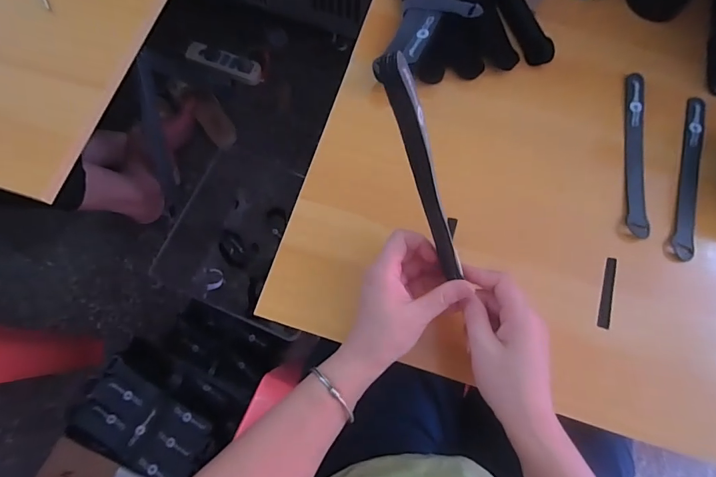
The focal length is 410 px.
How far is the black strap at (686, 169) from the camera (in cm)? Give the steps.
Edge pixels: (694, 97), (679, 261)
Actual size ≈ 17.5 cm
Size in the image = √((694 − 679)² + (261 − 97)²) = 165 px
Depth = focal length × actual size ÷ size in the image = 410 × 17.5 ÷ 165 = 43.5 cm
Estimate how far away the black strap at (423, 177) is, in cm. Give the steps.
Edge pixels: (386, 53), (462, 279)
Actual size ≈ 17.0 cm
Size in the image = √((462 − 386)² + (279 − 53)²) = 238 px
Depth = focal length × actual size ÷ size in the image = 410 × 17.0 ÷ 238 = 29.3 cm
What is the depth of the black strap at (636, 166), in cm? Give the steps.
Edge pixels: (632, 74), (637, 239)
Actual size ≈ 17.8 cm
Size in the image = √((637 − 632)² + (239 − 74)²) = 165 px
Depth = focal length × actual size ÷ size in the image = 410 × 17.8 ÷ 165 = 44.2 cm
